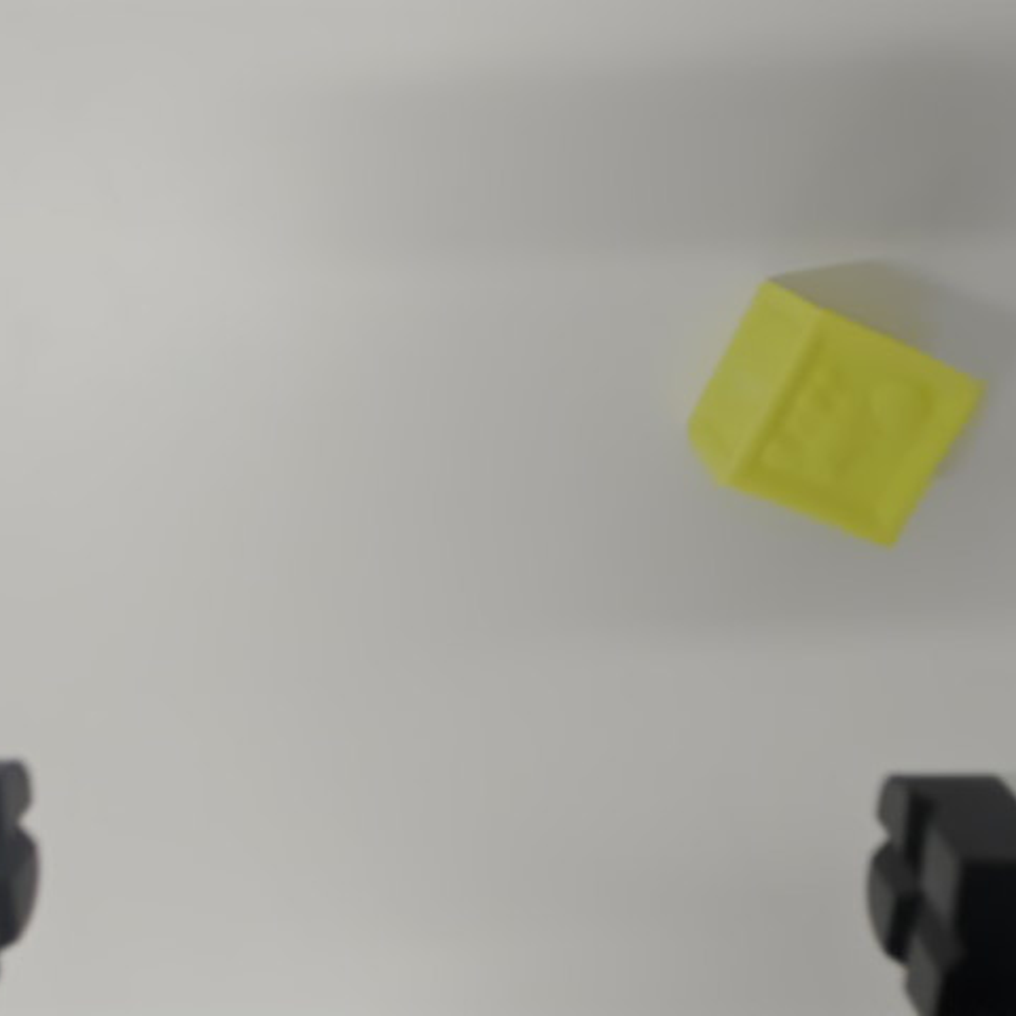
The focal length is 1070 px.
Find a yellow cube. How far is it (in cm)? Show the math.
Pixel: (824, 418)
Edge pixels: (717, 367), (933, 470)
Apparent size = sqrt((933 - 717)^2 + (470 - 367)^2) = 239 px
True size: about 7.2 cm
Distance from the camera = focal length * true size / apparent size = 1070 * 7.2 / 239 = 32.2 cm
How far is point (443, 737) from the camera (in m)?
0.39
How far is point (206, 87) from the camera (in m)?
0.32
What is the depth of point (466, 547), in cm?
36.7
